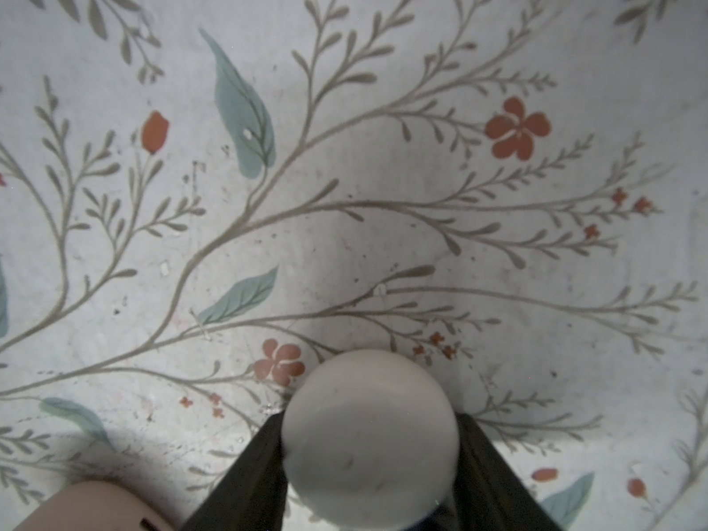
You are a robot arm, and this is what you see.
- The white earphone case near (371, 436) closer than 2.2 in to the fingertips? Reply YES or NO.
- YES.
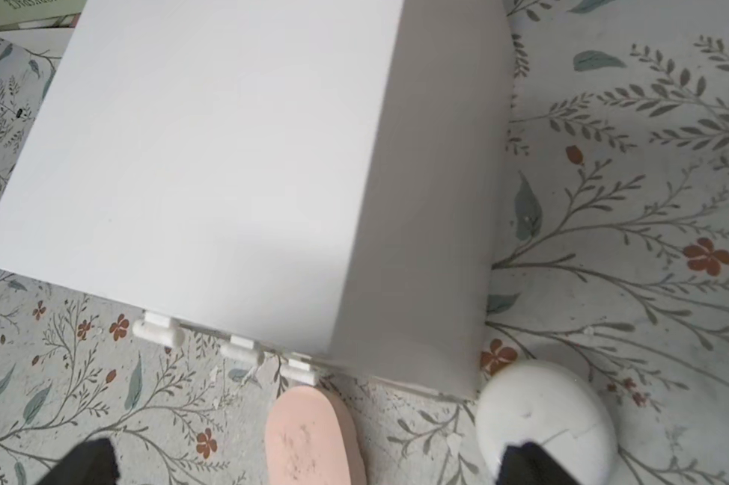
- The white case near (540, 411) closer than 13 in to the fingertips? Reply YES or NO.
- YES.
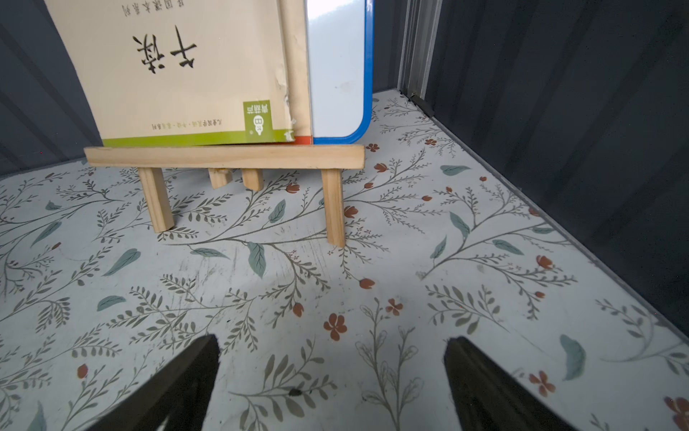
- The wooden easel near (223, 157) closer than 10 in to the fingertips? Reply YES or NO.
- YES.
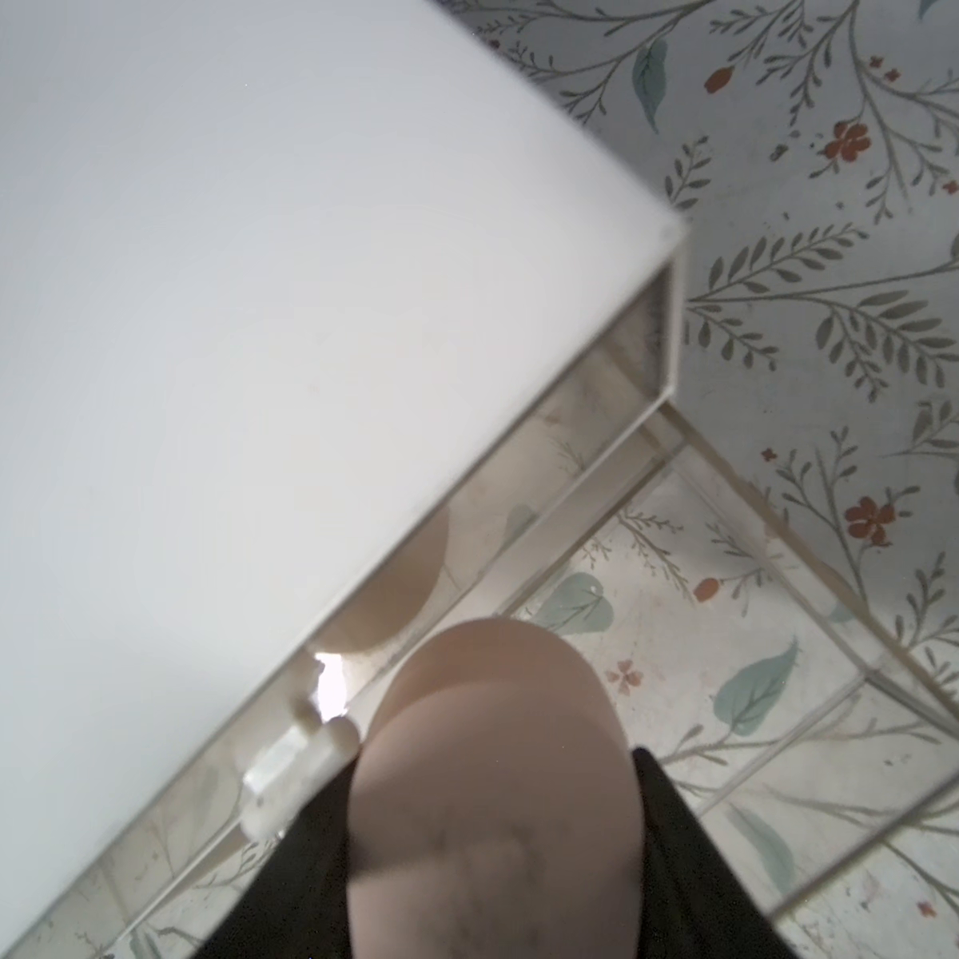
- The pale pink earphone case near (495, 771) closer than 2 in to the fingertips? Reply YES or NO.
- YES.
